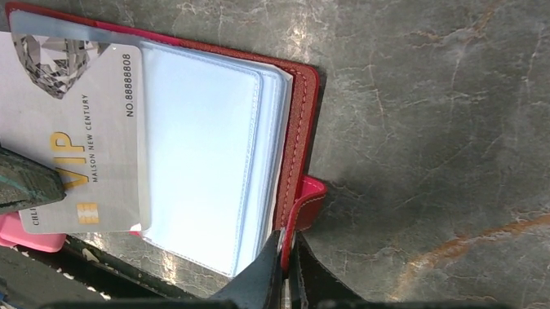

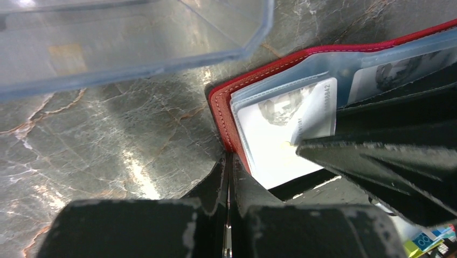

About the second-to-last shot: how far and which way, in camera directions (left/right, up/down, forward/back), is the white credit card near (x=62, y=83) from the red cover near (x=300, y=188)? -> Left by 93mm; up by 40mm; back by 9mm
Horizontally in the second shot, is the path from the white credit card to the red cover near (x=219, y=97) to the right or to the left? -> Left
